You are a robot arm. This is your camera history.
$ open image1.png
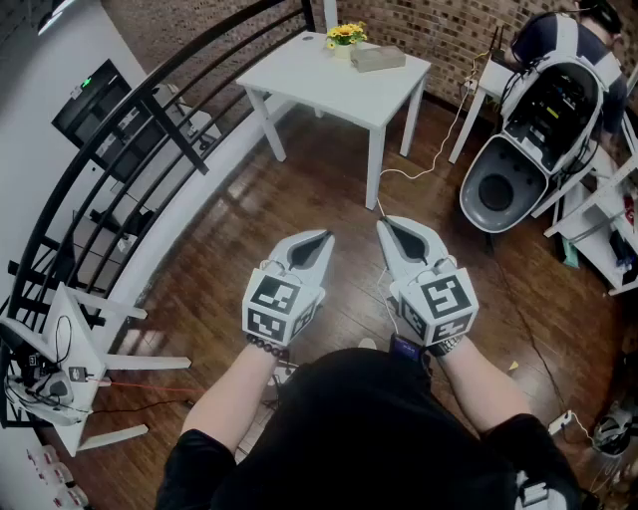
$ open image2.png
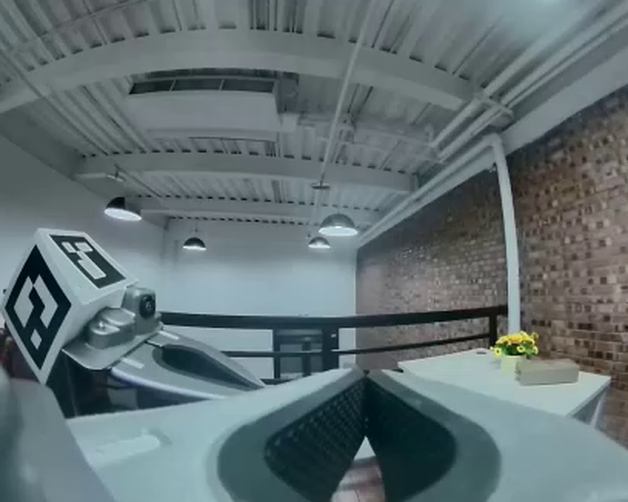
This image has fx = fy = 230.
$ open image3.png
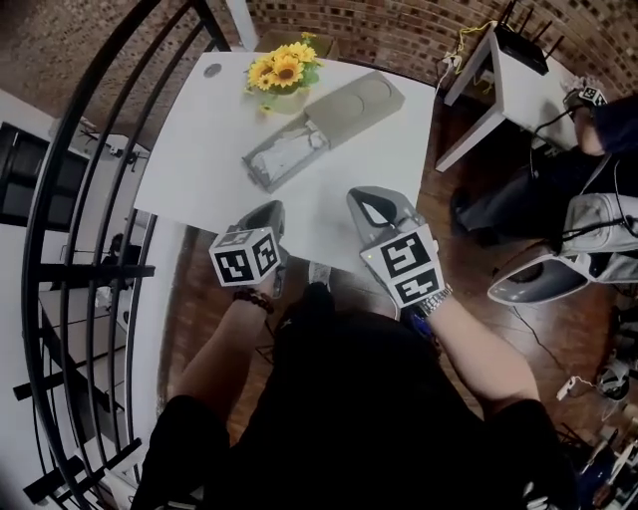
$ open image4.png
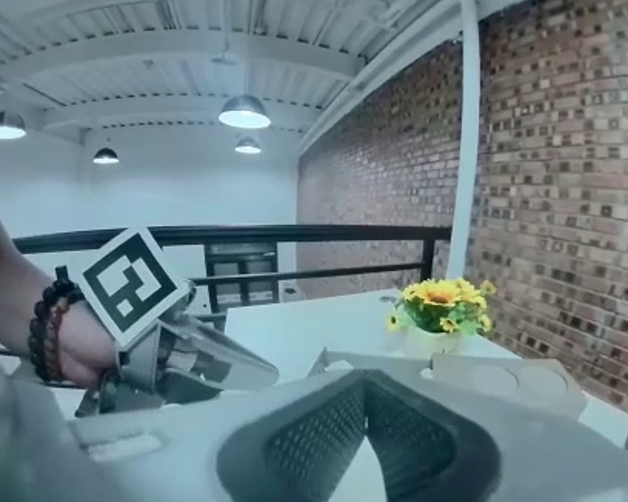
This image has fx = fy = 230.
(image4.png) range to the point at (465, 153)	0.99 m
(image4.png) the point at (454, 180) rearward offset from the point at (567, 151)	0.66 m
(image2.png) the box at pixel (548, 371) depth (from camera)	0.52 m
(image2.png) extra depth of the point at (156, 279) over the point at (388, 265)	1.19 m
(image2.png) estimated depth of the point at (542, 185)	1.23 m
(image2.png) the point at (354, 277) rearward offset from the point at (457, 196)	3.67 m
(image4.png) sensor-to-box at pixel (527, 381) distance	0.23 m
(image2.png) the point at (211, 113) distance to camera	1.86 m
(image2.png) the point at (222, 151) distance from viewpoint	3.09 m
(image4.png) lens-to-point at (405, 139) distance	1.70 m
